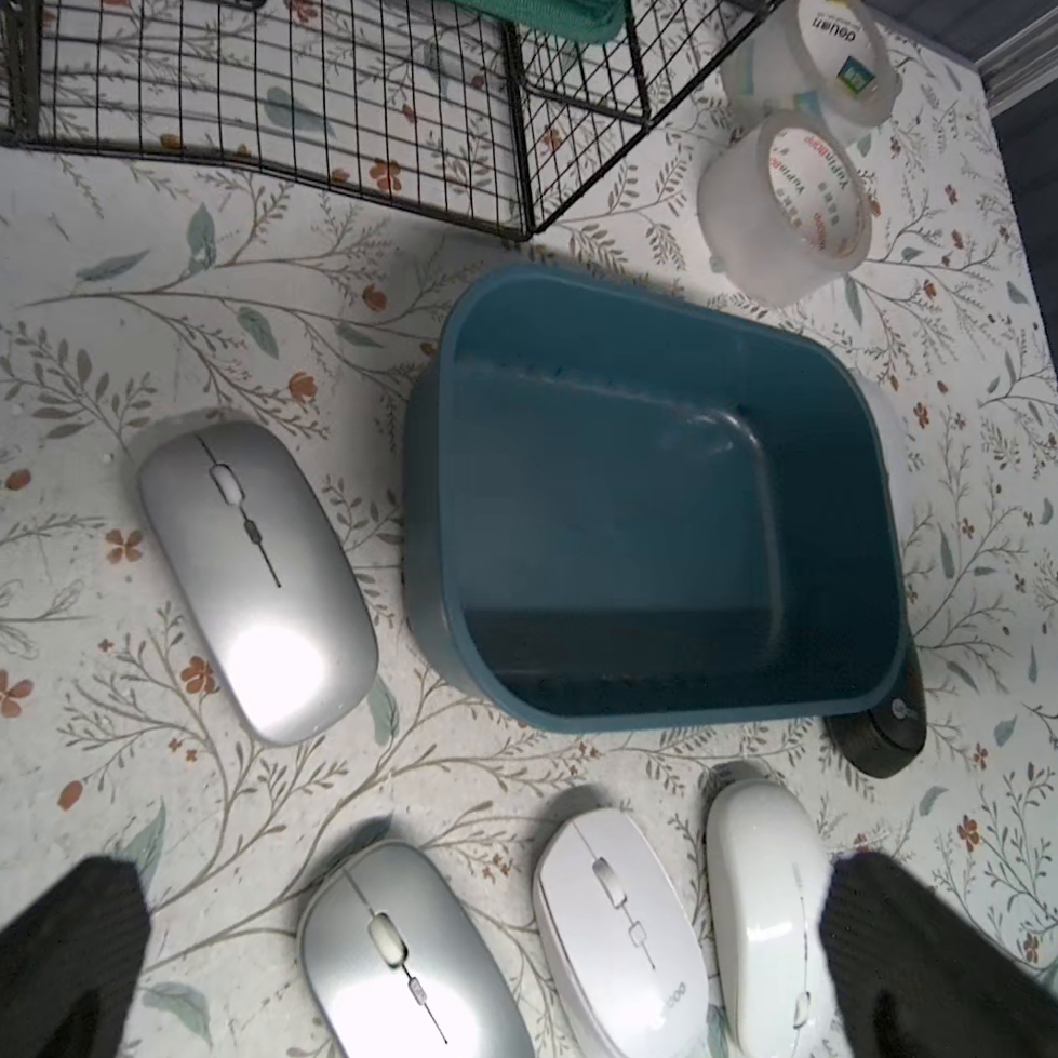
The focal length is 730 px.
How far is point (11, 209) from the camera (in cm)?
25.8
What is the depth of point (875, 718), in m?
0.37
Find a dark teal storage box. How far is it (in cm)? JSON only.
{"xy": [652, 558], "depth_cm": 35.6}
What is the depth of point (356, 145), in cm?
33.2
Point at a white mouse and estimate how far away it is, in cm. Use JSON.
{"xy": [616, 927], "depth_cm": 28.1}
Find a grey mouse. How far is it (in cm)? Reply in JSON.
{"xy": [400, 968], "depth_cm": 24.4}
